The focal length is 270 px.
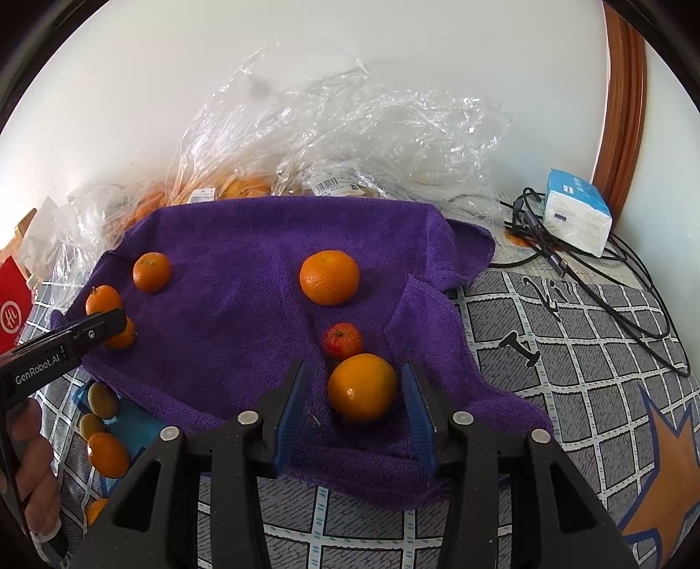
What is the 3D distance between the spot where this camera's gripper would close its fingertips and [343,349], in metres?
0.019

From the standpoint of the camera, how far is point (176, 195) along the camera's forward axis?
11.91 inches

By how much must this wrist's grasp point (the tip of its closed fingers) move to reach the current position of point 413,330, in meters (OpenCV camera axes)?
(0.033, -0.018, 0.024)

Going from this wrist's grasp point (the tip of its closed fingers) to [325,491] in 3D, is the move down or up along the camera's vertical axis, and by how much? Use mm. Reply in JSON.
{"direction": "down", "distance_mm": 57}

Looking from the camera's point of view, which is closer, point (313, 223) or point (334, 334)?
point (334, 334)

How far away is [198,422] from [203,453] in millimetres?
50

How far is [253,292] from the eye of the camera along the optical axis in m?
0.196

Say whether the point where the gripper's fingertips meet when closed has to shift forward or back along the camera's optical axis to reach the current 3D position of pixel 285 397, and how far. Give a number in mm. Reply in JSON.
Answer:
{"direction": "back", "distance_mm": 45}

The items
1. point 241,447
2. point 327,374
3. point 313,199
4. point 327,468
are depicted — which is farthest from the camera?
point 313,199

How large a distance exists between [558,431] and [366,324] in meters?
0.138

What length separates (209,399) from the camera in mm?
137

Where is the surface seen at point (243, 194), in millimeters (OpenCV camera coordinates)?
(-132, -123, 282)

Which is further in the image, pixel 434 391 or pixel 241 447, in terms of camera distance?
pixel 434 391

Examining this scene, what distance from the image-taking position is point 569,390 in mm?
126

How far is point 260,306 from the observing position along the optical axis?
18.6 centimetres

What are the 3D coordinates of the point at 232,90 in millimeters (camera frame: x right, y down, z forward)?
(-139, -236, 214)

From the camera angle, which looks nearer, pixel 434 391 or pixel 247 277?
pixel 434 391

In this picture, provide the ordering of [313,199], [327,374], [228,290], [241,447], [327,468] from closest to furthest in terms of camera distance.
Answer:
[241,447] < [327,468] < [327,374] < [228,290] < [313,199]

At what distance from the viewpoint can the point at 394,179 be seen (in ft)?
0.852

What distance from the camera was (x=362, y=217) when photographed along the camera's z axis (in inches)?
9.05

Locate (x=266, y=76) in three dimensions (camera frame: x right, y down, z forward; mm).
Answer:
(-121, -303, 260)

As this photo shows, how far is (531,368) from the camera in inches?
5.44

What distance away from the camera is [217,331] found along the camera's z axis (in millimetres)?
172

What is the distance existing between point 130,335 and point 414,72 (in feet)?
1.401

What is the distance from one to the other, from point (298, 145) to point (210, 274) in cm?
19.7

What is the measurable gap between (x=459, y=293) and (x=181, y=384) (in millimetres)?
206

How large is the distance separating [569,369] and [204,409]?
237mm
